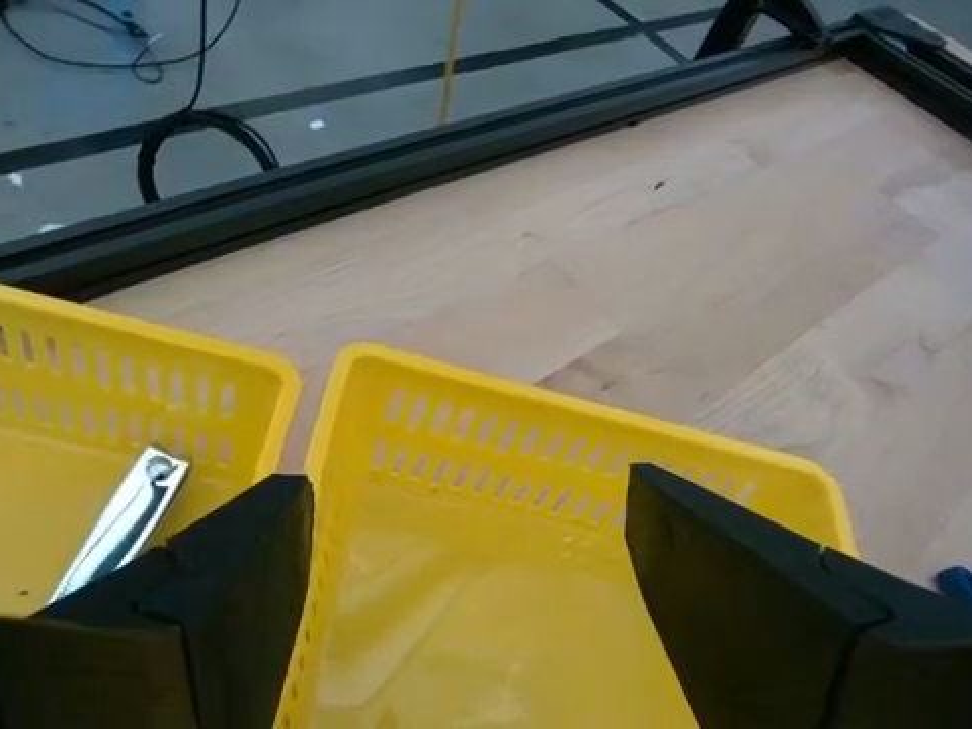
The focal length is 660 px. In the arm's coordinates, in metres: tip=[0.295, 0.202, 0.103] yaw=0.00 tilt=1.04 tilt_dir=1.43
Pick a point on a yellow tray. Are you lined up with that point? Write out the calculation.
Yellow tray: pixel (359, 385)
Where the gripper would land if it went straight down: (356, 657)
Error right in the picture ≈ -0.011 m
Error up in the picture ≈ 0.059 m
Picture right, in the arm's axes = (cos(yaw), sin(yaw)) = (cos(0.00), sin(0.00)) = (1.000, 0.000)
Picture up, in the arm's axes = (-sin(yaw), cos(yaw)) = (0.000, 1.000)
Move = error right × picture right + error up × picture up = -0.011 × (1.000, 0.000) + 0.059 × (0.000, 1.000) = (-0.011, 0.059) m
Goal = tip + move = (0.295, 0.202) + (-0.011, 0.059) = (0.284, 0.261) m
Distance to move = √((-0.011)² + 0.059²) = 0.060 m
Lined up (within 0.02 m)? 0.060 ≥ 0.02, so no
